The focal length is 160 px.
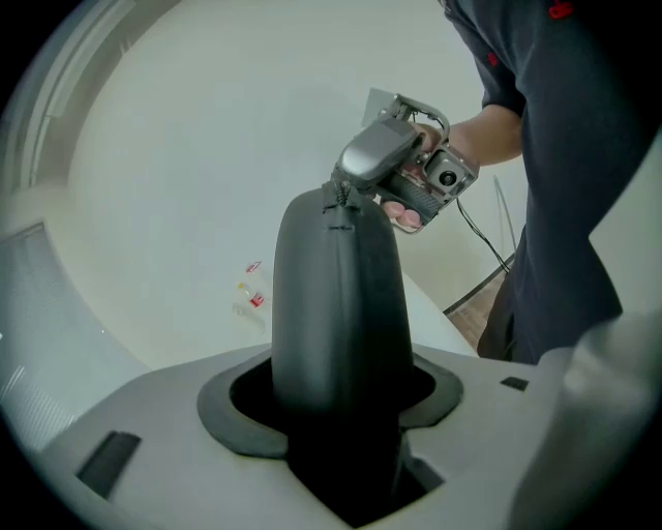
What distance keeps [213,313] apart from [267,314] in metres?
0.320

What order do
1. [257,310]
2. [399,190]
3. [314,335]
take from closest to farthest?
[314,335] → [399,190] → [257,310]

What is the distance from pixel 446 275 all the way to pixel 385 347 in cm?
96.8

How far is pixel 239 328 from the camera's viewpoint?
74.5cm

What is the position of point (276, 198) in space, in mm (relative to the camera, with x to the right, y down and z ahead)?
(-201, -241, 528)

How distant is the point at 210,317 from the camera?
714mm

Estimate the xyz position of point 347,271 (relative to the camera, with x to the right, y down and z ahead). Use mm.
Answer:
(6, 3, 65)

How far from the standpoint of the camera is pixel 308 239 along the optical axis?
2.83 inches

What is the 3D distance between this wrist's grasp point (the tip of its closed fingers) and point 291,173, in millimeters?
561

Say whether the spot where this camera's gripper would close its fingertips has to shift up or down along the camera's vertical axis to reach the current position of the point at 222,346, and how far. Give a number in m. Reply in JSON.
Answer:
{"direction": "down", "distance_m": 0.475}

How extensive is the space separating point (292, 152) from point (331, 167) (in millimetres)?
147

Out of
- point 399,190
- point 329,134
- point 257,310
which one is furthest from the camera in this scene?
point 257,310

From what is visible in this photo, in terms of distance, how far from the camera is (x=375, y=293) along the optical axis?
2.63 inches

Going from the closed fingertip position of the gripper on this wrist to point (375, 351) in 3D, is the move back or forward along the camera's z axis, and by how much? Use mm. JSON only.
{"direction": "back", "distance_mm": 49}

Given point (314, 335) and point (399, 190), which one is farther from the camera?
point (399, 190)

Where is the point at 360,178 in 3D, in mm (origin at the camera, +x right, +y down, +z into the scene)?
(18, -53, 89)

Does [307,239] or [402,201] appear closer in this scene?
[307,239]

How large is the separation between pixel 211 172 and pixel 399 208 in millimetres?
665

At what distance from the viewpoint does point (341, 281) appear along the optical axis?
64 mm

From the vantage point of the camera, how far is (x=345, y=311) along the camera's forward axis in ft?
0.200

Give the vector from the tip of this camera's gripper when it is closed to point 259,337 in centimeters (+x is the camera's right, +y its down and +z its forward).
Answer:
(-36.5, 30.9, 57.5)

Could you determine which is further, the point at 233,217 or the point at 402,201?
the point at 233,217

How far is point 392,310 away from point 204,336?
1.181 metres

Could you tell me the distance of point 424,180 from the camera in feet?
0.463

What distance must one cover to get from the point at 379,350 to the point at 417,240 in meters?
0.734

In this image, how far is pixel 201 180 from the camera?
451 mm

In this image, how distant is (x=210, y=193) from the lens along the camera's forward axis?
0.478m
